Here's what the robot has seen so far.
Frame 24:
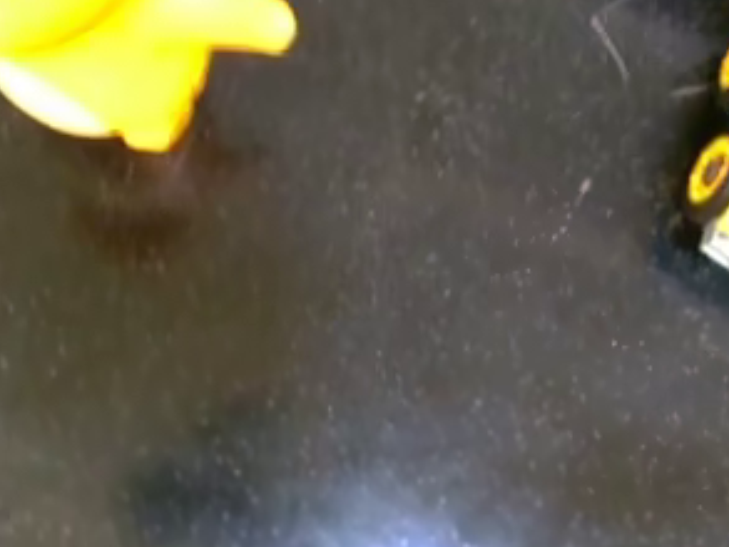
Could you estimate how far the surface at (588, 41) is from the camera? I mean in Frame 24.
29.1 cm or so.
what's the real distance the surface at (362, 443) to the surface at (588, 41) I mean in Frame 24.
Looks like 16.0 cm.
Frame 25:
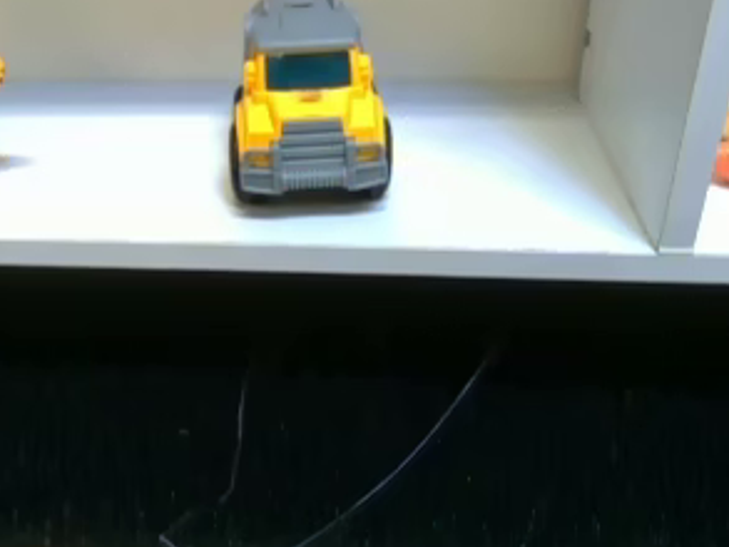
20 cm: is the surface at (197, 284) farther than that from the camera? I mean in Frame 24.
Yes
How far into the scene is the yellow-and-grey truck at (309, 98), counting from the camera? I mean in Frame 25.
30.5 cm from the camera.
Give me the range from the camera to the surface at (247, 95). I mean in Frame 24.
It's roughly 26.9 cm from the lens.
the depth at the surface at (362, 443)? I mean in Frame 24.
I'd say 25.3 cm.
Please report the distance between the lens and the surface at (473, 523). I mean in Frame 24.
Approximately 25.4 cm.
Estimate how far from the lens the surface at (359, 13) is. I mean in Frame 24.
Depth: 28.0 cm.
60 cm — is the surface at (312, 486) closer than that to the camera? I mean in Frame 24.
Yes
